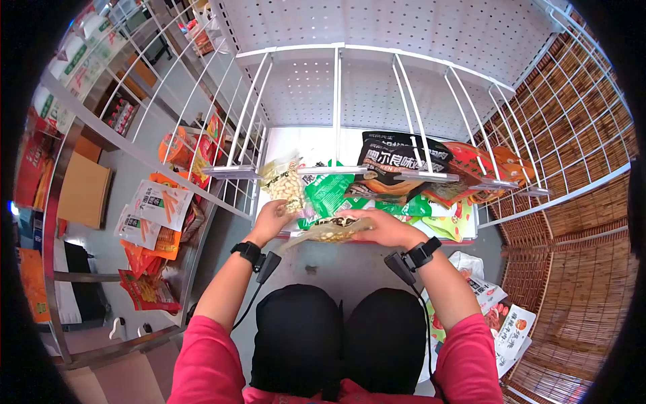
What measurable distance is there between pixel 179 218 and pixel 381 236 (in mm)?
523

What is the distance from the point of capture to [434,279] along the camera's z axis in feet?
0.958

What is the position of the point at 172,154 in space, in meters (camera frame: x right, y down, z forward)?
(-0.516, -0.174, 0.518)

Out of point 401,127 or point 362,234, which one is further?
point 401,127

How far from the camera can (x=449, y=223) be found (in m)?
0.522

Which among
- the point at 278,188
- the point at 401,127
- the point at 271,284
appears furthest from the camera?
the point at 271,284

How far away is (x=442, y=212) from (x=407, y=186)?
0.788ft

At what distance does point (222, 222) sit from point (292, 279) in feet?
1.202

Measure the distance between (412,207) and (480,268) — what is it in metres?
0.457

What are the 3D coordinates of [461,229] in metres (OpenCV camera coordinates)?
(0.394, 0.065, 0.525)

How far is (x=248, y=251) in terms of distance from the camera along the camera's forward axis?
1.189 ft

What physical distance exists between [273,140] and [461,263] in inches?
31.67

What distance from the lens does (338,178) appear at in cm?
57.9

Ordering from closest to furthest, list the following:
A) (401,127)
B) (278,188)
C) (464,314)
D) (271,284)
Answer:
(464,314) → (278,188) → (401,127) → (271,284)

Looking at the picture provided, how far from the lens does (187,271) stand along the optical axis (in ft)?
1.714

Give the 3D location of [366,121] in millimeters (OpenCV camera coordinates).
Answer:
(114, -271, 601)

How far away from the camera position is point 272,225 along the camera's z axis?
418 mm

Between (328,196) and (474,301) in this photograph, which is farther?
(328,196)

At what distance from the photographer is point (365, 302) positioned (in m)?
0.399

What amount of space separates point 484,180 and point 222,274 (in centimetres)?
44.4

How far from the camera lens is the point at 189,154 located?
1.818ft

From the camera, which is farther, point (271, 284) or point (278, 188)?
point (271, 284)

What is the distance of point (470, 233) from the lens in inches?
21.07
